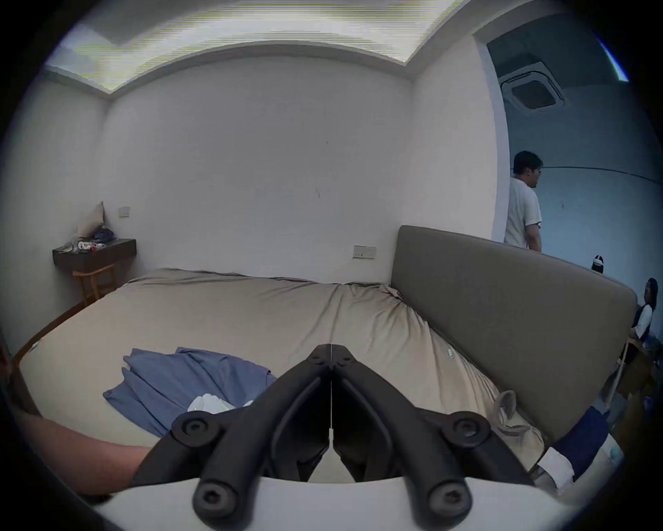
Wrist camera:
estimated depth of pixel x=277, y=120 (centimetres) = 112.3
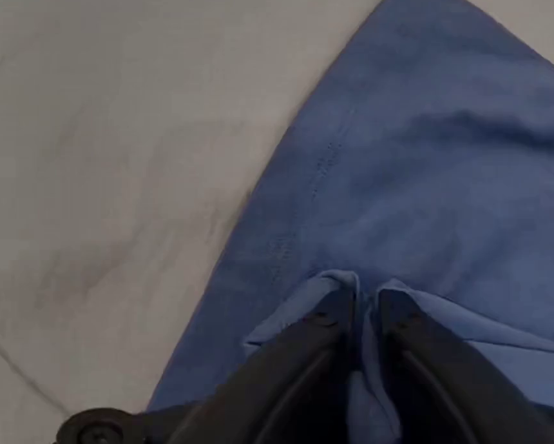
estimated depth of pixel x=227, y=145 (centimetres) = 13.2
